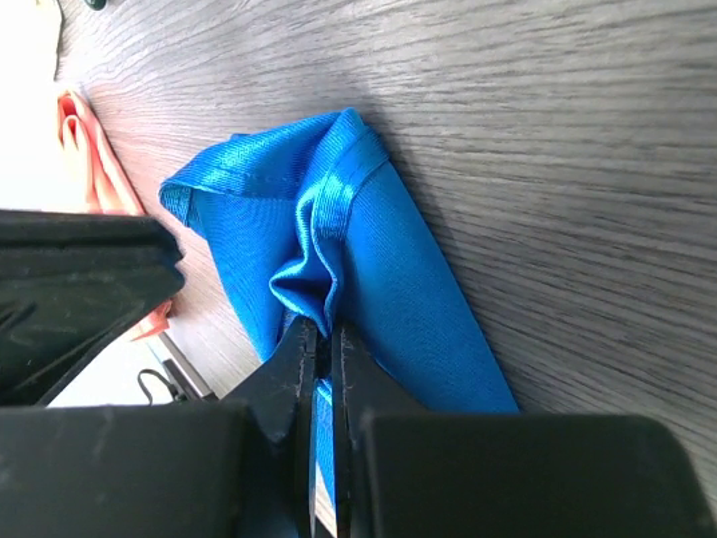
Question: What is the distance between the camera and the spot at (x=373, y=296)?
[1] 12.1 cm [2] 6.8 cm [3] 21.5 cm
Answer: 1

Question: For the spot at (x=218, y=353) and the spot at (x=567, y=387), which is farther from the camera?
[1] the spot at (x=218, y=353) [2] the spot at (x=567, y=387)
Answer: 1

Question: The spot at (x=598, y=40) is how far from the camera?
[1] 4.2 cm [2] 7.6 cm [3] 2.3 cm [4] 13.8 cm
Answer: 2

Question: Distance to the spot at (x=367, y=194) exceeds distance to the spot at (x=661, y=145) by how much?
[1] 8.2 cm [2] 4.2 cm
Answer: 2

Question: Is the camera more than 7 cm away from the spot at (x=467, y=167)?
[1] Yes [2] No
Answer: 1

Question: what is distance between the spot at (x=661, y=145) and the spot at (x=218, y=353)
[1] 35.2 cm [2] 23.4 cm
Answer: 1

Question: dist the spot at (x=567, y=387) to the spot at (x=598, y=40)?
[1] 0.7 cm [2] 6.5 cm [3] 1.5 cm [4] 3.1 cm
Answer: 2

